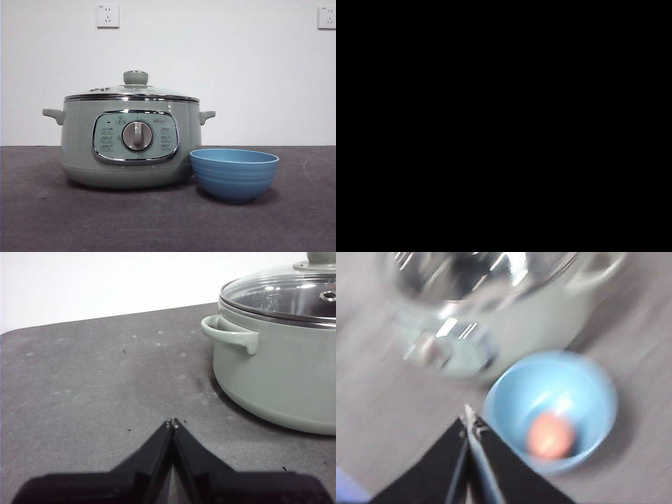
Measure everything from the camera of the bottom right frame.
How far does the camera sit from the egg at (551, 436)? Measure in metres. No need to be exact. 0.40 m
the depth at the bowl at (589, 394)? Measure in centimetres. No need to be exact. 43 cm
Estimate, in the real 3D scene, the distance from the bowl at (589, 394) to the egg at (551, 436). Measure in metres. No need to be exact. 0.07 m
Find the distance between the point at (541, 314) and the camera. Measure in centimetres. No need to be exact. 40 cm
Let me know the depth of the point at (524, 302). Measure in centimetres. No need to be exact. 38 cm
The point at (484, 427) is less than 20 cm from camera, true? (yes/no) Yes
